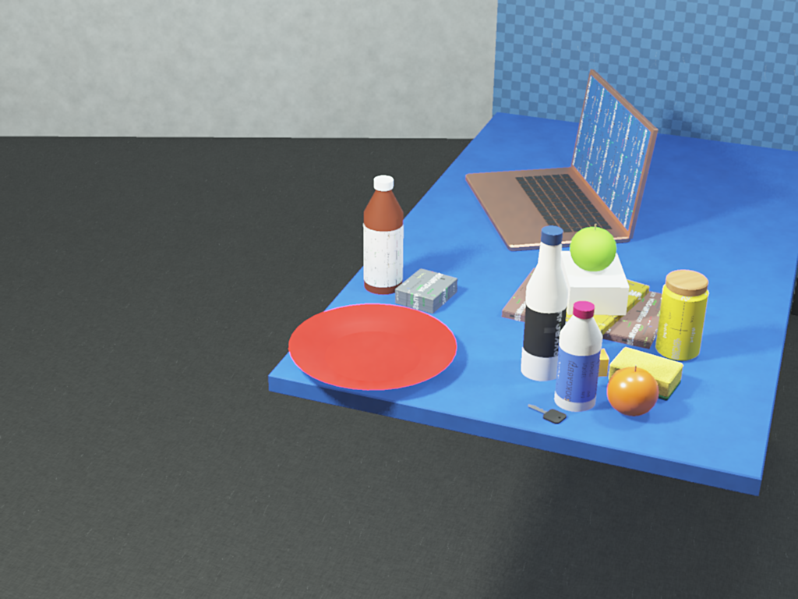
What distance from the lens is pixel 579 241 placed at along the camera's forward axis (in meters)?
1.892

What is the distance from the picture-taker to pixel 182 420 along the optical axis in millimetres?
3005

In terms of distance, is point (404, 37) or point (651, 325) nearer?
point (651, 325)

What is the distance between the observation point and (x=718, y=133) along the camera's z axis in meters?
2.639

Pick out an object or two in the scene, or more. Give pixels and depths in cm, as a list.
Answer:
- key (550,414): 169.5 cm
- bottle (545,310): 172.1 cm

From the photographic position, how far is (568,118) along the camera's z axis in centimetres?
274.3

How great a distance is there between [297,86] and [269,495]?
226.6 centimetres

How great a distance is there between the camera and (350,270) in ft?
12.237

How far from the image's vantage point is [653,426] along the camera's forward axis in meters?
1.678

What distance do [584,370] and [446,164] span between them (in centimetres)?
287.9

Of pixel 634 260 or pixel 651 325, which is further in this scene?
pixel 634 260

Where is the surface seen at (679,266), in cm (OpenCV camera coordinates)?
(49.2, -5.8, 211.1)

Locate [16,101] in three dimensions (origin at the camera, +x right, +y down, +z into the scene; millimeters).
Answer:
(-1469, -762, 4635)

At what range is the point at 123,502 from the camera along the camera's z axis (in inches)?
106.89

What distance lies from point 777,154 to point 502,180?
0.633m

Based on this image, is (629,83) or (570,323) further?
(629,83)

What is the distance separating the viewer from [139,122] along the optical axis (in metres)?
4.683

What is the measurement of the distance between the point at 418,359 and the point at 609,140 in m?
0.705
